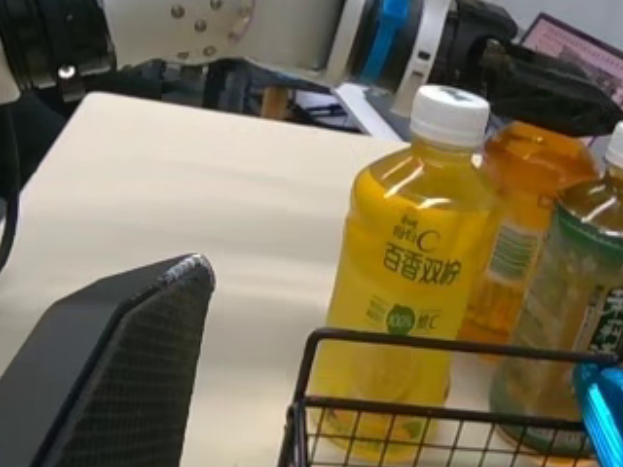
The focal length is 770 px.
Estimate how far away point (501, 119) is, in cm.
39.7
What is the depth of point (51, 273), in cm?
39.9
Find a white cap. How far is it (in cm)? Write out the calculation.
Position in the image: (446, 115)
Edge pixels: (413, 110), (486, 122)
Size in pixels = √((486 - 413)² + (122 - 110)²) = 74 px
True size ≈ 2.9 cm
Distance from the camera = focal length × true size / size in pixels = 770 × 2.9 / 74 = 30.2 cm
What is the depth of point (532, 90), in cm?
36.7
